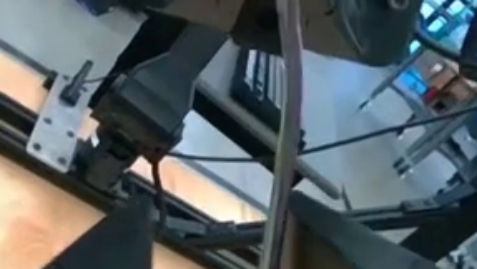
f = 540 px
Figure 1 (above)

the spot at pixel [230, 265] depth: 0.653 m.
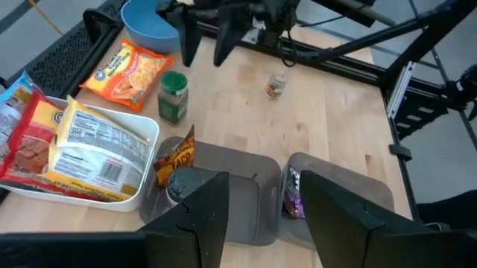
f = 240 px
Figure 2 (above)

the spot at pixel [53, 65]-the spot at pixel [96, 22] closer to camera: The spot at pixel [96, 22].
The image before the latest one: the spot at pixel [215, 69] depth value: 0.938 m.
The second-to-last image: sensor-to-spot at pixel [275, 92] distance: 0.965 m.
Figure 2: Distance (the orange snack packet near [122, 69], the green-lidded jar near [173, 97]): 0.158 m.
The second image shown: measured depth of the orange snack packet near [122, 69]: 0.478 m.
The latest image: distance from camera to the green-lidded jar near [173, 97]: 0.404 m.
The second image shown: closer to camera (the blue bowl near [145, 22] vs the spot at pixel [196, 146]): The spot at pixel [196, 146].
